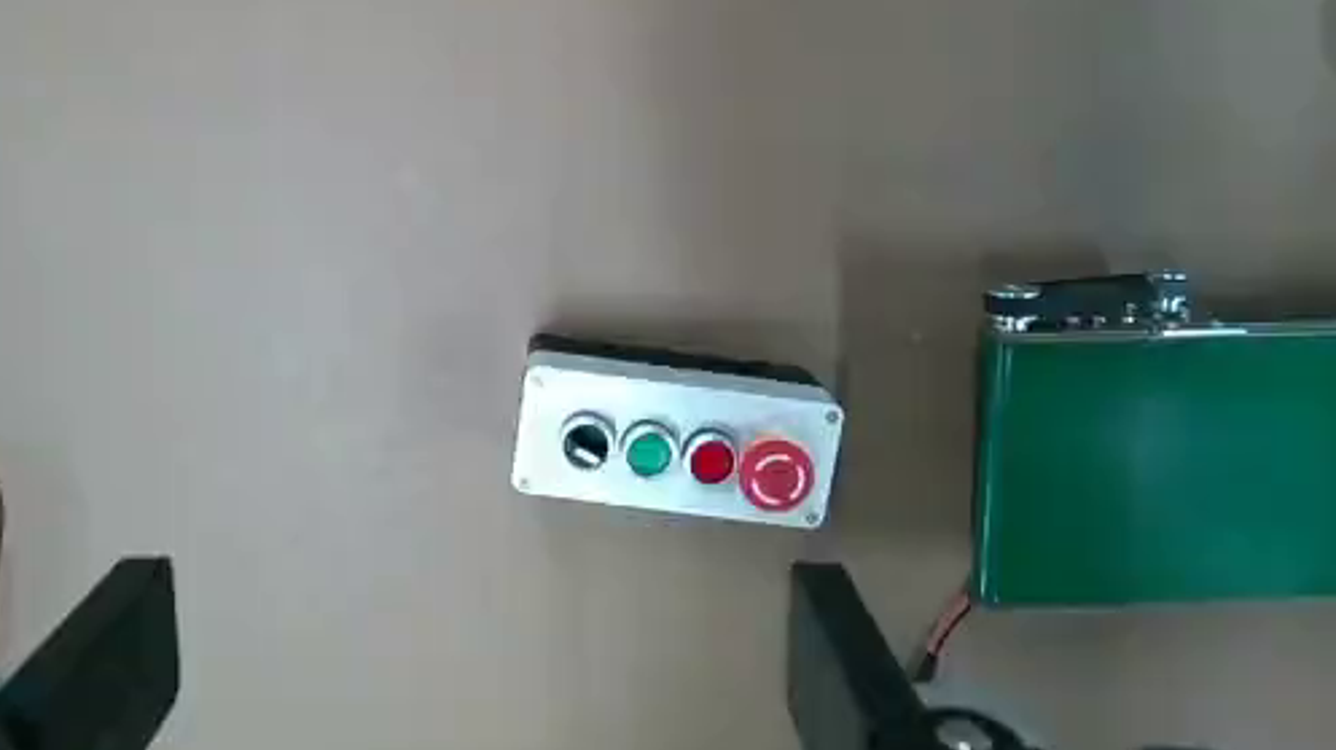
Let's figure out how wide the red mushroom stop button at (775, 474) is. Tell me briefly. -> About 1.5 inches.
How far is the green button at (651, 452) from where the picture was taken? Answer in a sentence. -> Its depth is about 21.5 inches.
Find the distance between the red mushroom stop button at (775, 474) and the green button at (651, 452). Tell me briefly. -> Around 2.5 inches.
